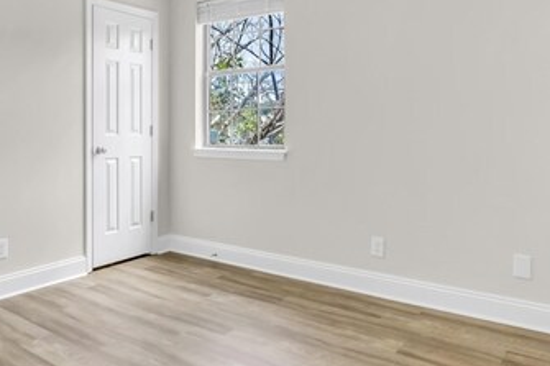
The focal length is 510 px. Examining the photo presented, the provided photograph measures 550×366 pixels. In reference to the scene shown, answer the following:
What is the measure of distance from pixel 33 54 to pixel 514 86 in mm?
3059

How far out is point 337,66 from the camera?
3.61m

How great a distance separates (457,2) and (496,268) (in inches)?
61.8

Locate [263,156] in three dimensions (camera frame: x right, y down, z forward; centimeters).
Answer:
(-10, -21, 404)

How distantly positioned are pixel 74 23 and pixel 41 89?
59cm

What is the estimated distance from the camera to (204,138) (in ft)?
14.7

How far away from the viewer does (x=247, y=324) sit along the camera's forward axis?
10.1 feet

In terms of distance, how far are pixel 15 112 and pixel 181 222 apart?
1.81 m

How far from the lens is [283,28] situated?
3893 millimetres

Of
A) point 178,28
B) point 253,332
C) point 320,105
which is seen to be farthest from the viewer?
point 178,28

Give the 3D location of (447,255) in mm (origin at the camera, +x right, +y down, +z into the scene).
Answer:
(1023, 420, 3349)

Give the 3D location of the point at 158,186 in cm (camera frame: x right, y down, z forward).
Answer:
(-106, 3, 454)

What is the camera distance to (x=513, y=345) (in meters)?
2.91

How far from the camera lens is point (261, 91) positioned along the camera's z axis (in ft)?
13.6

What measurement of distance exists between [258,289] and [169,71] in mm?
2098

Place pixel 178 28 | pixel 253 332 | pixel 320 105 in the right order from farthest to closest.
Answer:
1. pixel 178 28
2. pixel 320 105
3. pixel 253 332

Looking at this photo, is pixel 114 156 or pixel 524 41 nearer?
pixel 524 41

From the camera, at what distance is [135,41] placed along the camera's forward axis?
164 inches

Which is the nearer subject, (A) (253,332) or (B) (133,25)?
(A) (253,332)

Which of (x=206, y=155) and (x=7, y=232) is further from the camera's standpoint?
(x=206, y=155)

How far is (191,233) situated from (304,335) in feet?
6.18

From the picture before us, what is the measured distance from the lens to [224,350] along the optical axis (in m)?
2.71

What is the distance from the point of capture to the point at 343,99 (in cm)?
360
